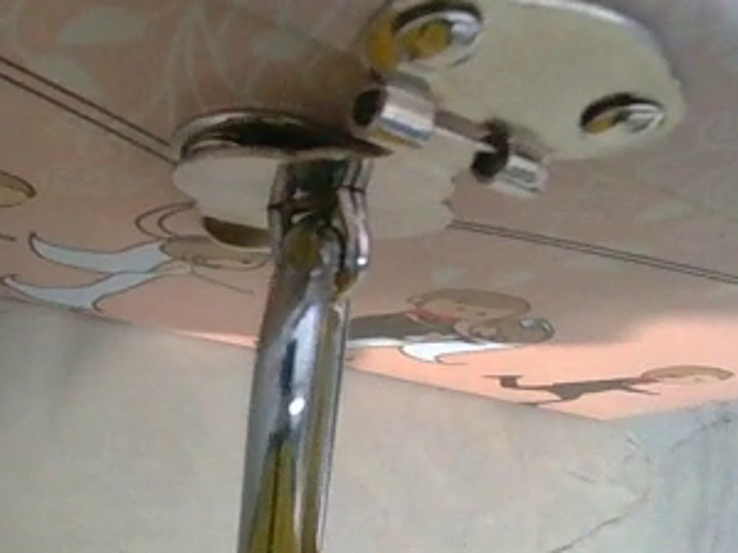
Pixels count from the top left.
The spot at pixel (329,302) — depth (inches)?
2.8
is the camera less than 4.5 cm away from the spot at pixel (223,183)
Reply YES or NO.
NO
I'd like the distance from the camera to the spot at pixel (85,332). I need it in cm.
11.7
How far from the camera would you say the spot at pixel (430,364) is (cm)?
14.0
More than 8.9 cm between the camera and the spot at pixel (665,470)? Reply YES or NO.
YES
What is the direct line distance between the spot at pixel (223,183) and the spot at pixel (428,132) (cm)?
1.8
